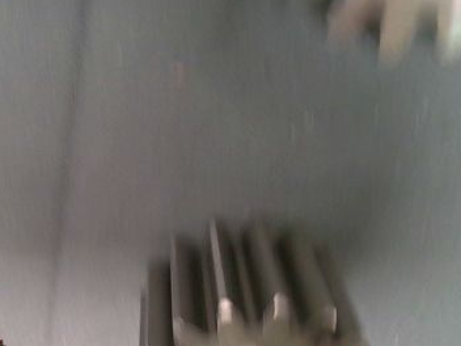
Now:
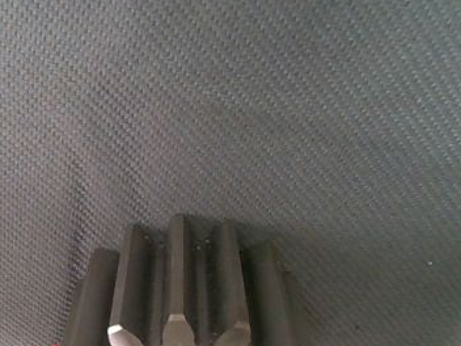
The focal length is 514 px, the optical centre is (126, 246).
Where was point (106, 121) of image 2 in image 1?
moved
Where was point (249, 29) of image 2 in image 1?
out of view
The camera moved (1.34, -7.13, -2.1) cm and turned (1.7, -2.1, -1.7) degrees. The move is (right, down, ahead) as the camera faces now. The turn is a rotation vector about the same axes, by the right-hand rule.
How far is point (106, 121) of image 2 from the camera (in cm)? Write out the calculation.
Match in image 1: it moved, so can't triangulate
Estimated depth ≈ 8.0 cm
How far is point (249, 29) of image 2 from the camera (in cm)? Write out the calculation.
Match in image 1: out of view, so can't triangulate
Estimated depth ≈ 7.1 cm
